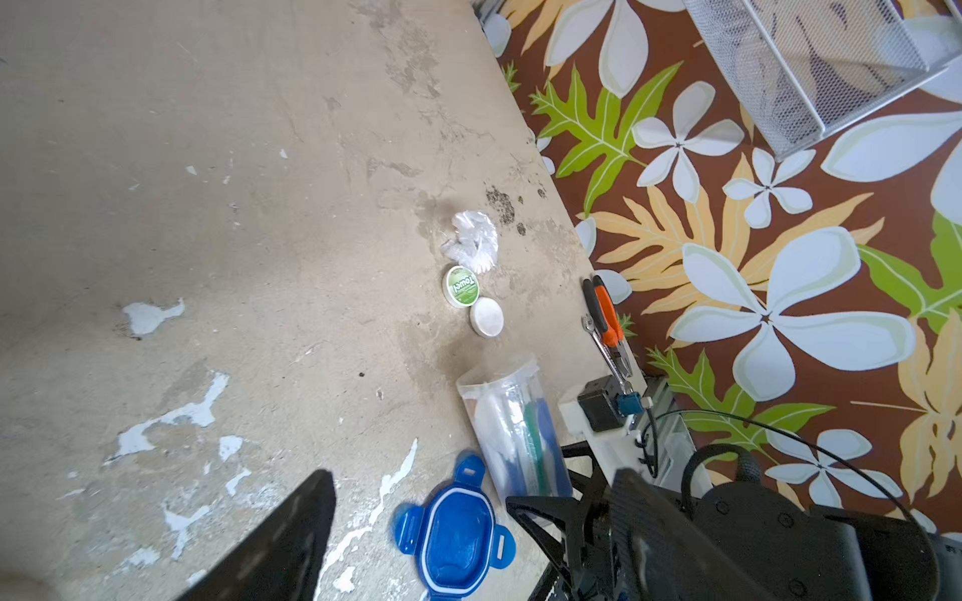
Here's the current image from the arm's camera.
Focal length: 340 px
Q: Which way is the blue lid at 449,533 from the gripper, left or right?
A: Left
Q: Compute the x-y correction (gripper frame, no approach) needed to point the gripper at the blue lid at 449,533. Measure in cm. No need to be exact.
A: 3 cm to the left; 23 cm down
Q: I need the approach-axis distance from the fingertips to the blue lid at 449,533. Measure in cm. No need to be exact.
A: ~12 cm
